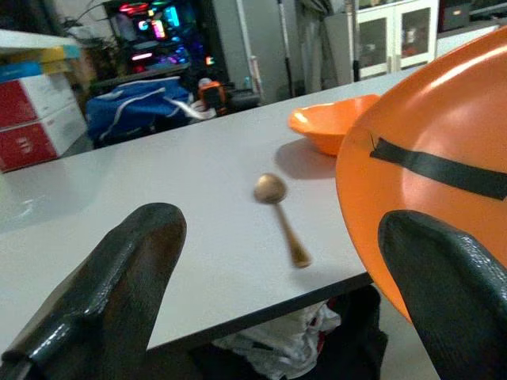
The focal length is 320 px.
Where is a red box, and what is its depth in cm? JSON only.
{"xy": [37, 142], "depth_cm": 81.9}
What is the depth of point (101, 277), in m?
0.062
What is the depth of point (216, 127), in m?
0.780
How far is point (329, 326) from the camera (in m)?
0.794
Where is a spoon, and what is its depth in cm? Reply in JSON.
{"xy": [270, 191], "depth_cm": 41.0}
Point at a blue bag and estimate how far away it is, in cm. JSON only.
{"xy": [120, 112], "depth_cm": 86.0}
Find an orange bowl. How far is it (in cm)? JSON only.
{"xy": [325, 123], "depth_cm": 55.3}
